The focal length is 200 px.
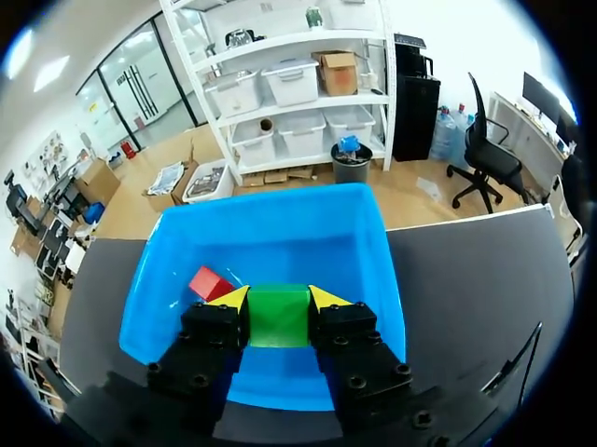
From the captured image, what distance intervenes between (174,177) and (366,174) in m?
1.36

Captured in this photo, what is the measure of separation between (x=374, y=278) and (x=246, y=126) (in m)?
1.45

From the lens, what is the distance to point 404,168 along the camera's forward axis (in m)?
1.25

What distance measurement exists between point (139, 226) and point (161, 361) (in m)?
1.93

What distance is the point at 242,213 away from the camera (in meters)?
0.19

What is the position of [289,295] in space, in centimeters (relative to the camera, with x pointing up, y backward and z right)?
(-4.5, -10.7, 0.1)

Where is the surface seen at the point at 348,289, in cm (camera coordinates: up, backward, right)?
(-6.8, -17.1, 5.7)

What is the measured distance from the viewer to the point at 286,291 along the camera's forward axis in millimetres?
108

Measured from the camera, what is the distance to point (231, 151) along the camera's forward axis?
1.33 meters

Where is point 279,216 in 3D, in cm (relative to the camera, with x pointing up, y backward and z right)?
(0.1, -19.1, -0.8)

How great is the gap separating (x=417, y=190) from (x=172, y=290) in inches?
54.01

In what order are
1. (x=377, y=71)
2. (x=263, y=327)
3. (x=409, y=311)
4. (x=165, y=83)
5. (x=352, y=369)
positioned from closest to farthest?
(x=352, y=369) → (x=263, y=327) → (x=409, y=311) → (x=377, y=71) → (x=165, y=83)

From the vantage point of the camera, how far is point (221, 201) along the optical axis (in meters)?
0.18

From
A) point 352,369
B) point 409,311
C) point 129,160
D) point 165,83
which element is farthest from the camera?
point 129,160

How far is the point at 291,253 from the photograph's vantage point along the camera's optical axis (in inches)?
8.21

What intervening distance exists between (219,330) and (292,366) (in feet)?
0.34

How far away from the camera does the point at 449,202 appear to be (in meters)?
0.98

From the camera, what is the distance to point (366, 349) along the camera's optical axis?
67 millimetres

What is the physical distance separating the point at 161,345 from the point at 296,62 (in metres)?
1.26

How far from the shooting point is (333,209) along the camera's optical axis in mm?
178

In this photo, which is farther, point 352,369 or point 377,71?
point 377,71

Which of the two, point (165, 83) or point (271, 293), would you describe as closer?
point (271, 293)

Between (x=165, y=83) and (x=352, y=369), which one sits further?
(x=165, y=83)
